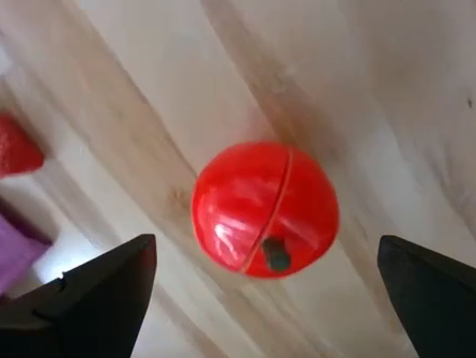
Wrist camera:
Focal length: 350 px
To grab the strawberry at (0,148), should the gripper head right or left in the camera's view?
left
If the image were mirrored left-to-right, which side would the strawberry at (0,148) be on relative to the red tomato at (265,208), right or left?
right
